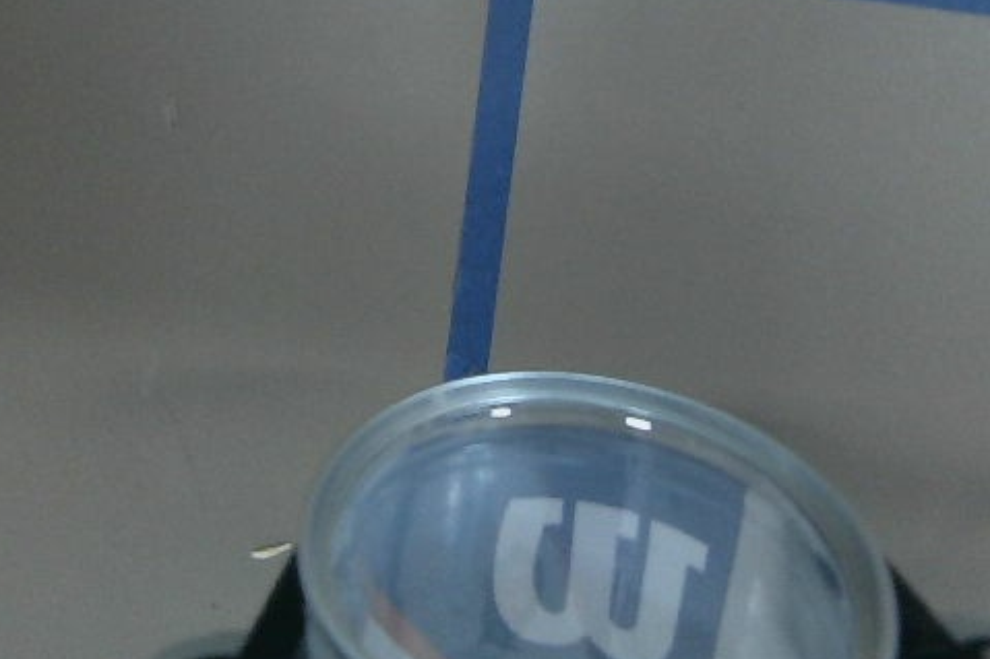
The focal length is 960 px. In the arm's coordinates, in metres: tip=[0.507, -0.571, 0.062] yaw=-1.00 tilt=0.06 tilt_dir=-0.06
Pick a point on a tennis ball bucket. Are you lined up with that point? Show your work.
Tennis ball bucket: at (526, 536)
Spot straight below the gripper: (561, 512)
Error right in the picture: about -0.007 m
Error up in the picture: about -0.003 m
Picture right, in the arm's axes = (cos(yaw), sin(yaw)) = (cos(-1.00), sin(-1.00)) = (0.540, -0.841)
Picture up, in the arm's axes = (-sin(yaw), cos(yaw)) = (0.841, 0.540)
Move = error right * picture right + error up * picture up = -0.007 * (0.540, -0.841) + (-0.003) * (0.841, 0.540) = (-0.006, 0.004) m
New position = tip + move = (0.507, -0.571) + (-0.006, 0.004) = (0.501, -0.567) m
Length of the move = sqrt((-0.006)^2 + 0.004^2) = 0.007 m
Lined up (within 0.02 m)? 0.007 < 0.02, so yes
